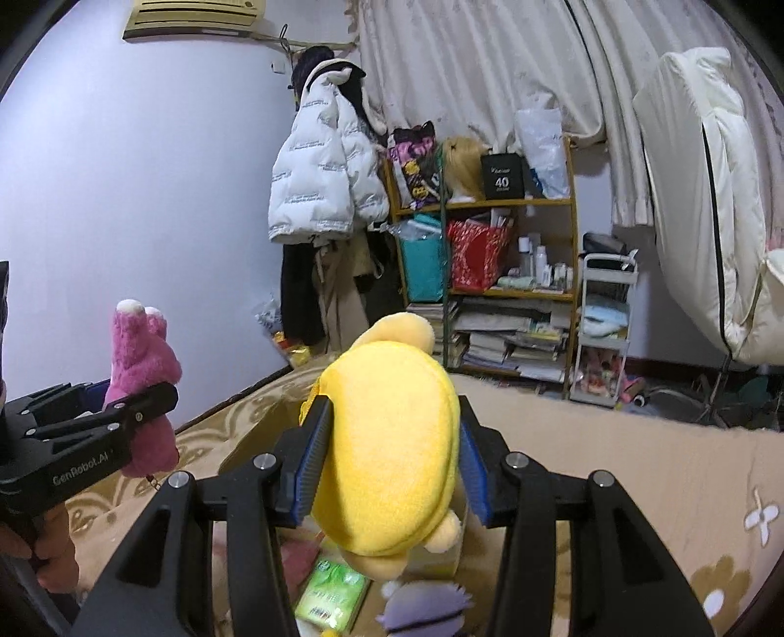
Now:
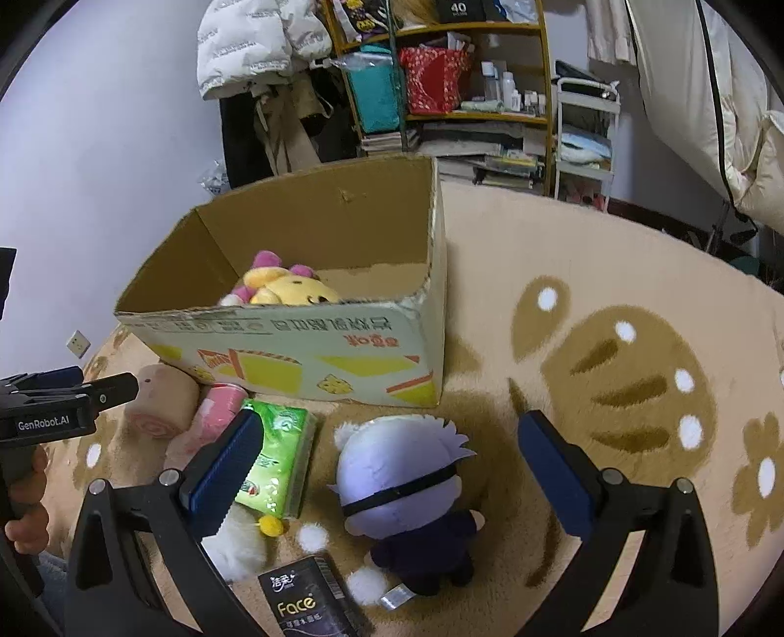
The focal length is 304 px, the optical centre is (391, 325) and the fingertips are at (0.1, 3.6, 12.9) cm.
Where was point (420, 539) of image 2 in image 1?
out of view
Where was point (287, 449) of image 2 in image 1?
[352, 594]
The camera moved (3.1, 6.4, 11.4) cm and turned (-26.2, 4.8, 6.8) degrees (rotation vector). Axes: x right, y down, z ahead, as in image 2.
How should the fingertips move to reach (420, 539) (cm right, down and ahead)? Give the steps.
Match in image 1: out of view, so can't triangulate
Estimated depth ≈ 11.9 cm
Right of the camera ≈ 1.4 cm
Down from the camera ≈ 10.3 cm
From the fingertips = (right, down, depth) - fingertips = (1.4, 10.3, 11.9) - (0.1, 3.6, 12.9) = (1.3, 6.7, -1.0) cm
Would closing now pinch that exact spot? no
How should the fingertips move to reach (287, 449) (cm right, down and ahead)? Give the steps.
Match in image 1: (352, 594)
Lens distortion: too large to triangulate
Estimated depth ≈ 16.5 cm
Right of the camera ≈ -6.3 cm
Down from the camera ≈ 7.5 cm
From the fingertips = (right, down, depth) - fingertips = (-6.3, 7.5, 16.5) - (0.1, 3.6, 12.9) = (-6.4, 3.9, 3.6) cm
Would closing now pinch that exact spot? no
